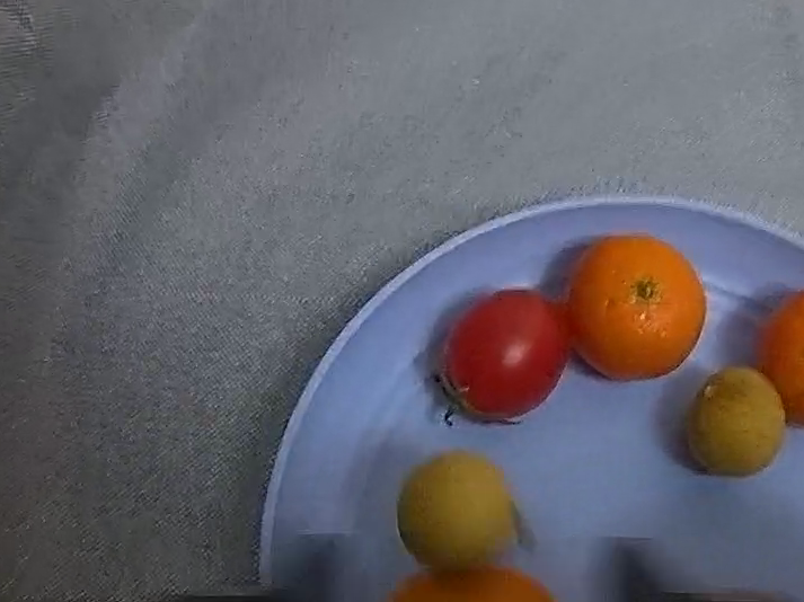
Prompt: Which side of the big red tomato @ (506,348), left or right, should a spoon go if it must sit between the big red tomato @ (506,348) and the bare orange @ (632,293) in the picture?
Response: Right

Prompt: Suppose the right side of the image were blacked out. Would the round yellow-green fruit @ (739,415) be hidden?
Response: Yes

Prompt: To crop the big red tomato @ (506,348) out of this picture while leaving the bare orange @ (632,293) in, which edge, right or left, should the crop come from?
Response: Left

